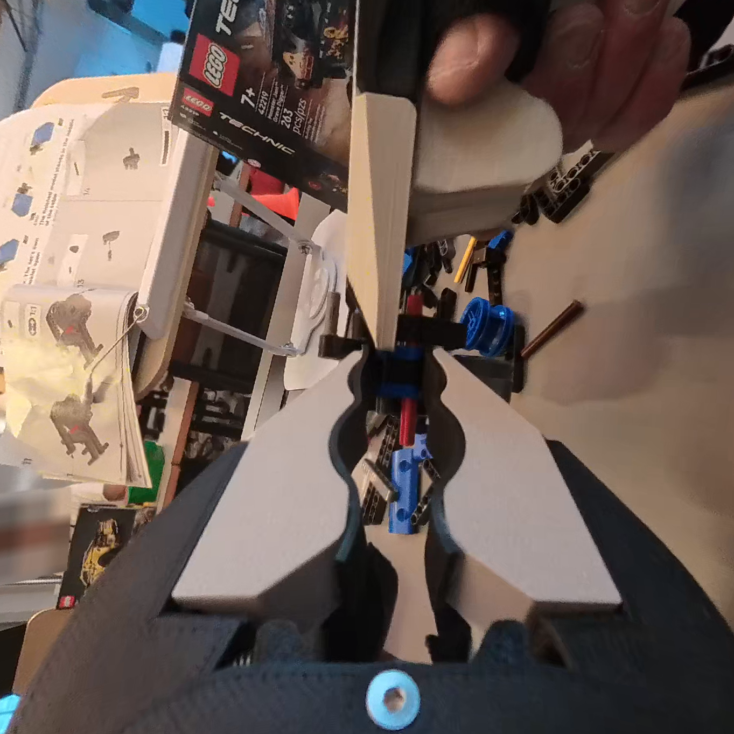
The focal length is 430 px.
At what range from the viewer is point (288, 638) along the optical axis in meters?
0.06

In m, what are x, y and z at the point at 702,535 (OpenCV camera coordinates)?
(0.118, 0.060, 0.140)

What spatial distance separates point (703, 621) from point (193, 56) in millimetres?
403

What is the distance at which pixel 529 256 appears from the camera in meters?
0.25

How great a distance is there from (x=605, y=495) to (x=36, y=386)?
47.3 centimetres

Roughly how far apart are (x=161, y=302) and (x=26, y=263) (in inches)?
6.52

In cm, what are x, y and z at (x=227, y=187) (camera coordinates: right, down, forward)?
(-14.1, -18.1, 47.2)

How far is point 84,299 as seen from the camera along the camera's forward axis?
1.290 ft

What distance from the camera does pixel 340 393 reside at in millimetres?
110

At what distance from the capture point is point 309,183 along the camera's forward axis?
0.42 meters

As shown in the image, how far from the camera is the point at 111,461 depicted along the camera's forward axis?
1.320ft

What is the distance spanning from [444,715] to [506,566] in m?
0.03

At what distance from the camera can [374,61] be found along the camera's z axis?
108 mm

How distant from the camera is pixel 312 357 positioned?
0.51 metres

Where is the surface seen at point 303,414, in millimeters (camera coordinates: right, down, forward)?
(-15, 12, 103)

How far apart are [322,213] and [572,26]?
518mm

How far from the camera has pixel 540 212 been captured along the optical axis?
0.25m
